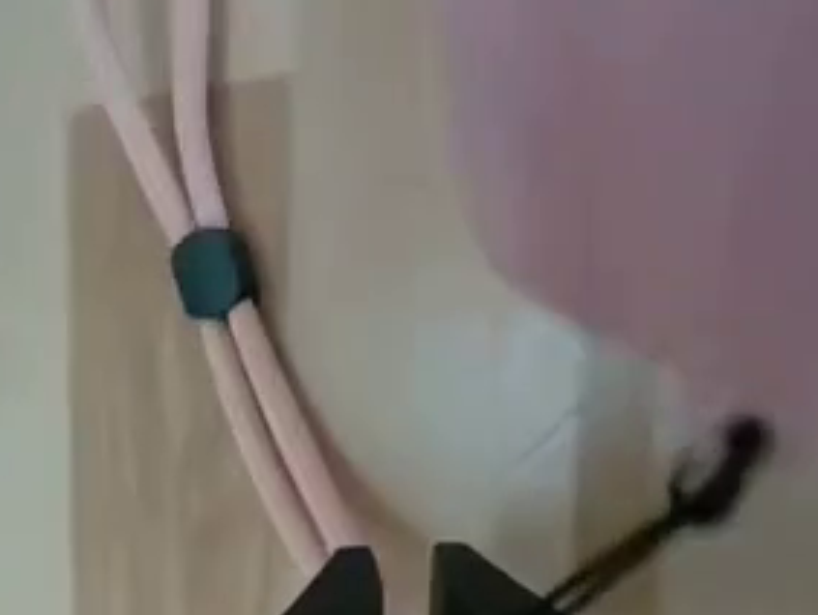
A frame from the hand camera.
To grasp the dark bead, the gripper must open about 12 mm.
